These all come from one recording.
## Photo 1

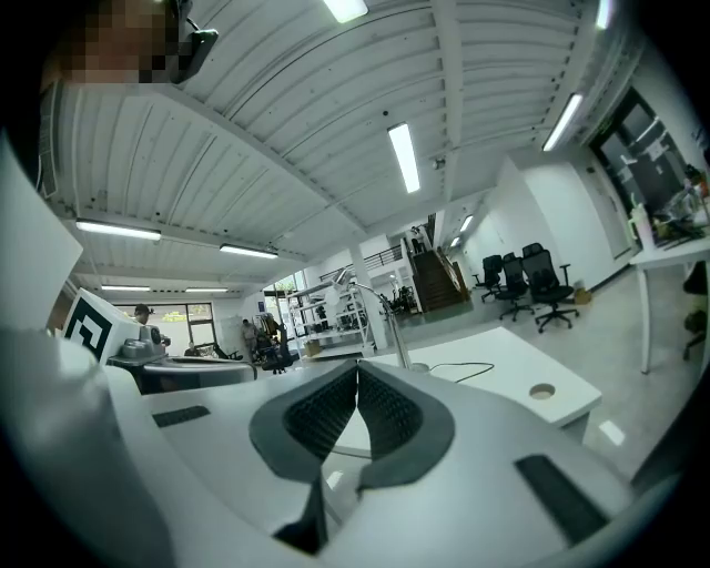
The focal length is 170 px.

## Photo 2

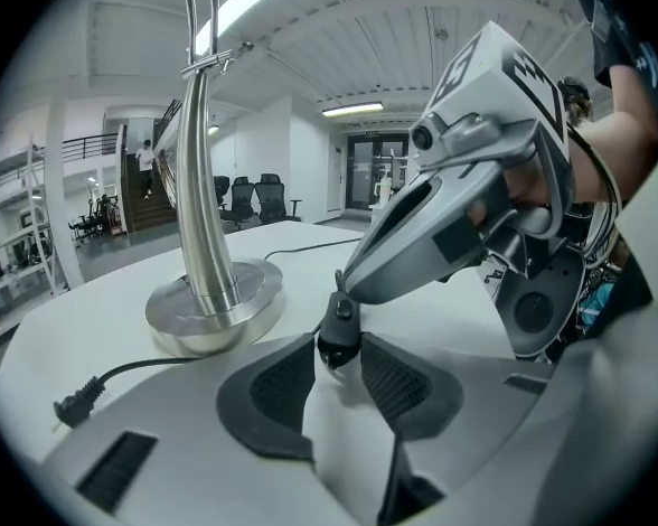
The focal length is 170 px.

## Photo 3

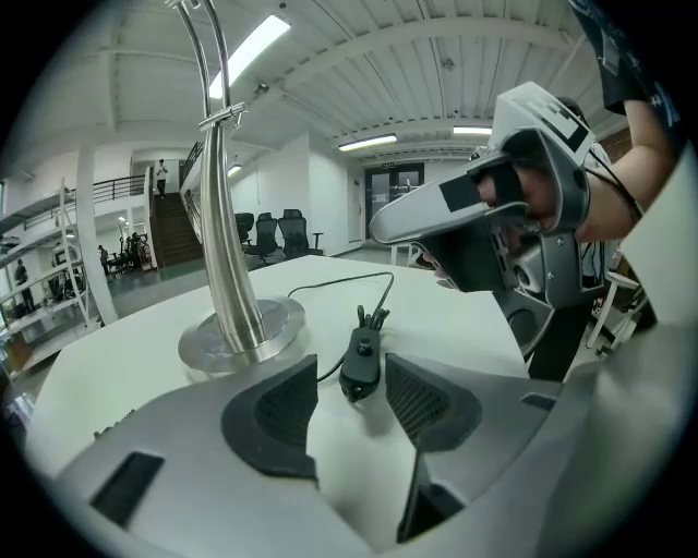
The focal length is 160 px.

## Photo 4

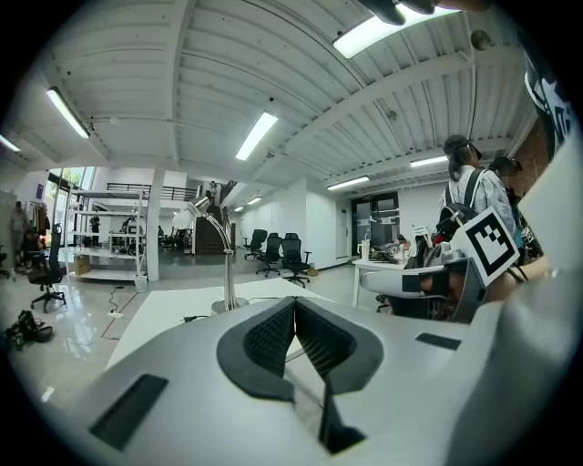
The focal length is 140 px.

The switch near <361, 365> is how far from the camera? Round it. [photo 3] 11 centimeters
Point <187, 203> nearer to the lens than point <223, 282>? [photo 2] Yep
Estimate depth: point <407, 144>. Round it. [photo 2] 373 centimeters
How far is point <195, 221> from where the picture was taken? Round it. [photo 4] 447 centimeters
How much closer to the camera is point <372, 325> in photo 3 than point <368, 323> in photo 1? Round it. 371 centimeters
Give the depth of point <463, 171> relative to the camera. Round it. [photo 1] 248 centimeters
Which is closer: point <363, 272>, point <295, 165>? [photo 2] Point <363, 272>
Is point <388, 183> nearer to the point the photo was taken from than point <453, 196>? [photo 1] Yep
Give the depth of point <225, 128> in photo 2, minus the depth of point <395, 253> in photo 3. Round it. 167 centimeters
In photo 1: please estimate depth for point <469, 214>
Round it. 405 centimeters
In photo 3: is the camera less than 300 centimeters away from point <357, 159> Nope
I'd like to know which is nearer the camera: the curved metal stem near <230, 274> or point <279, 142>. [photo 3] The curved metal stem near <230, 274>
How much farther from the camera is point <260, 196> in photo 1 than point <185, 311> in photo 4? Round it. 170 centimeters
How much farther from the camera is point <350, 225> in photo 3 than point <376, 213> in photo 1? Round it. 109 centimeters
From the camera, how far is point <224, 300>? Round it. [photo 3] 13 centimeters
